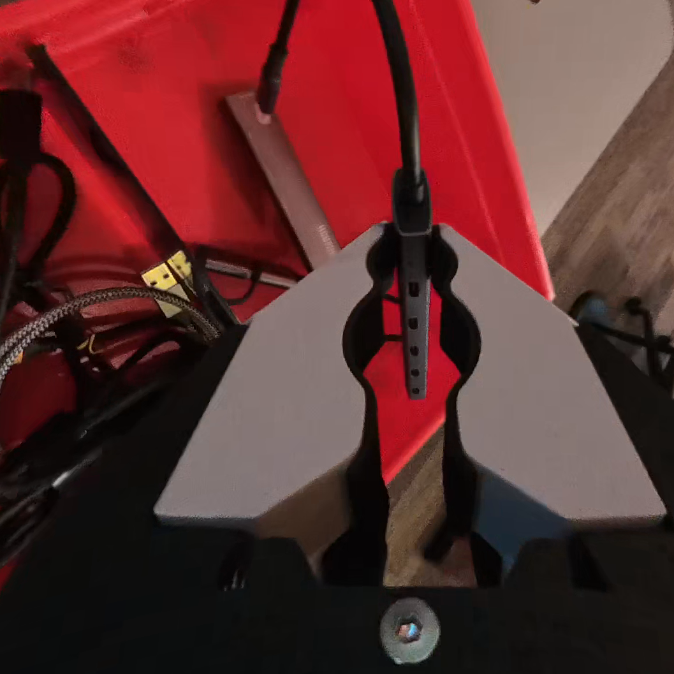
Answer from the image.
Prompt: hey which is further back, the surface at [231, 422] or the surface at [6, 507]
Response: The surface at [6, 507]

Prompt: Which would the camera see as farther away: the surface at [295, 409] or the surface at [459, 557]?
Response: The surface at [459, 557]

Prompt: Check whether the distance from the camera to the surface at [564, 245] is below 980mm. (yes/no)
Response: No

